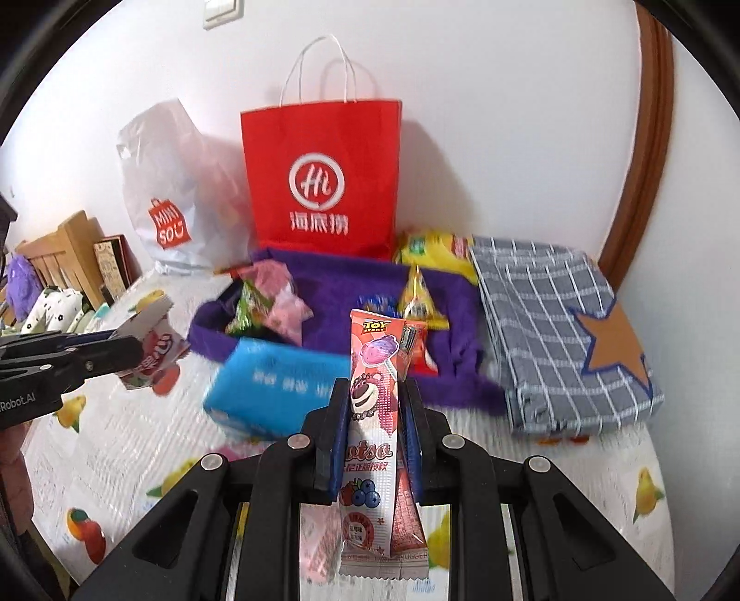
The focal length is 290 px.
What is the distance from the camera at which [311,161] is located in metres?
0.346

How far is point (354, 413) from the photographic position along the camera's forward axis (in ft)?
0.325

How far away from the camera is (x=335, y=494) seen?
6.5 cm

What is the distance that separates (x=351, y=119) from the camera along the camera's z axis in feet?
0.973

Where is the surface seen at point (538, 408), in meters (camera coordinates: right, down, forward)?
(0.157, 0.091, 0.233)

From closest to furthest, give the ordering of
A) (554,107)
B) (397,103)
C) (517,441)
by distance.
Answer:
1. (517,441)
2. (397,103)
3. (554,107)

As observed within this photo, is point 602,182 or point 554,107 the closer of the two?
point 554,107

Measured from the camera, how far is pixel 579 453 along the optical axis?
0.733 feet

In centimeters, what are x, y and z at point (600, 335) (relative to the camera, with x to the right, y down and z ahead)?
(33.0, 3.1, 32.4)

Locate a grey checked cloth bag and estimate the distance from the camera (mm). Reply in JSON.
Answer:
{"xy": [555, 332], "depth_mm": 336}

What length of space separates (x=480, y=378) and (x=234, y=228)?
1.437 feet

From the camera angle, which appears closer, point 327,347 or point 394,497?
point 394,497

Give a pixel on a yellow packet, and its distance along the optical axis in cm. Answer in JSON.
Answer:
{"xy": [429, 249], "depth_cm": 44.7}

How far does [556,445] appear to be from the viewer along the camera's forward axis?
9.29 inches

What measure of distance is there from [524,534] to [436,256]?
0.424 m

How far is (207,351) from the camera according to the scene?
30.1 cm

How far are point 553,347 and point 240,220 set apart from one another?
1.706 ft

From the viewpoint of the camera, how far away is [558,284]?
394mm

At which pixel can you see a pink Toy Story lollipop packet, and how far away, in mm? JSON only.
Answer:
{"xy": [375, 370], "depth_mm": 109}

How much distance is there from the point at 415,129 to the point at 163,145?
400mm
